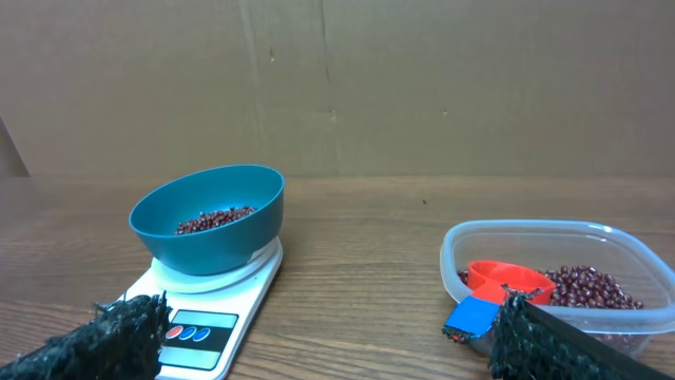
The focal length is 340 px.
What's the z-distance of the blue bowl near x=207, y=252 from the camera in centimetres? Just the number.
32.3
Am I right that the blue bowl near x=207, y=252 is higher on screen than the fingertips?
yep
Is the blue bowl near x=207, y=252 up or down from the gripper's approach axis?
down
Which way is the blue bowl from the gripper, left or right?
left
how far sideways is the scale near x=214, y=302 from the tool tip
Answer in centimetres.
left 12.1
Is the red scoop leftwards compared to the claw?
nope
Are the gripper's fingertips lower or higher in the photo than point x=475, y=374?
higher
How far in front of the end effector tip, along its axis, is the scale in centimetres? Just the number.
18.9
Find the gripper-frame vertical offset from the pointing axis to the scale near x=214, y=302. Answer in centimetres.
down 17.3
